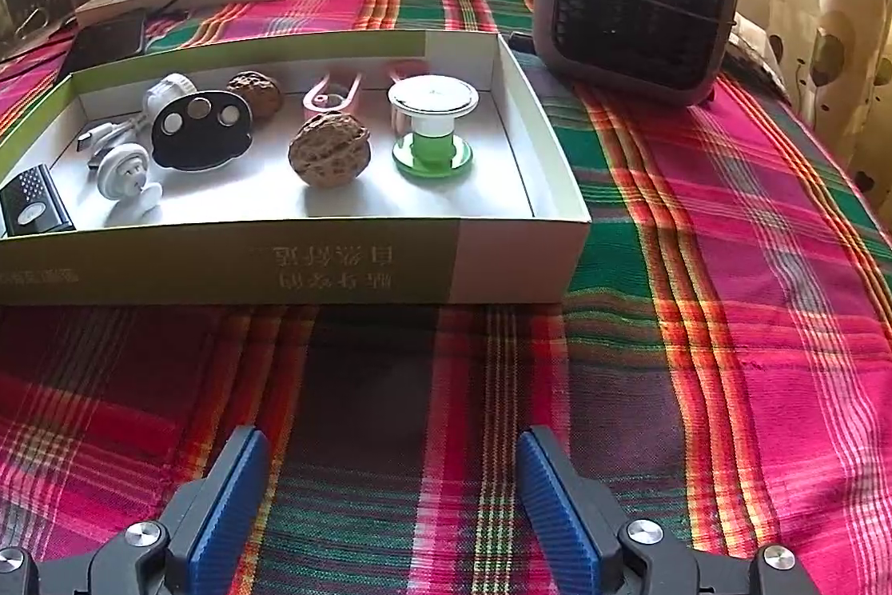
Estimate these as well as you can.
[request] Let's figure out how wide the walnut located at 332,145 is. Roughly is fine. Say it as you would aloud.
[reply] Three centimetres.
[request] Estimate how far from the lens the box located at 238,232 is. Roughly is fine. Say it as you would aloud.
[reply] Thirteen centimetres.
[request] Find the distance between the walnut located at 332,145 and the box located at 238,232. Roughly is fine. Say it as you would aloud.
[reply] Six centimetres.
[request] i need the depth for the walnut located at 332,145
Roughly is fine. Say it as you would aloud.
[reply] Seventeen centimetres.
